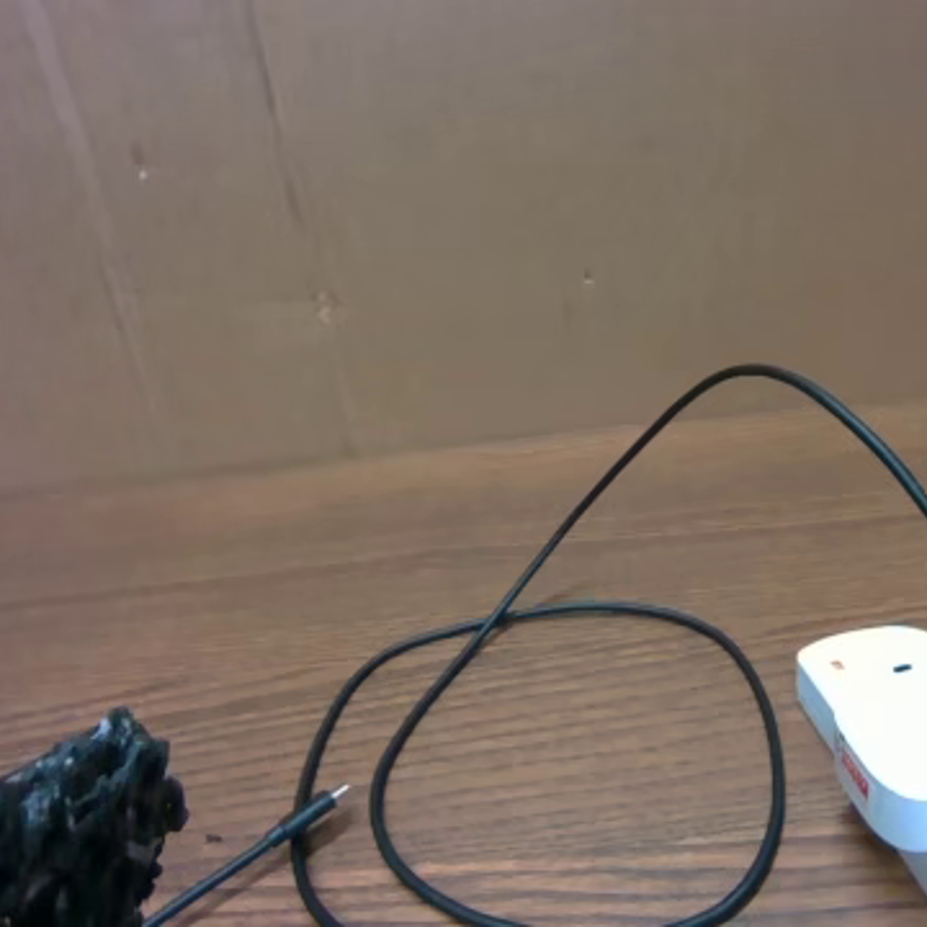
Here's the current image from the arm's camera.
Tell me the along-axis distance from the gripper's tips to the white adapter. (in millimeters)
127 millimeters.
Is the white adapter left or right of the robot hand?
Right.
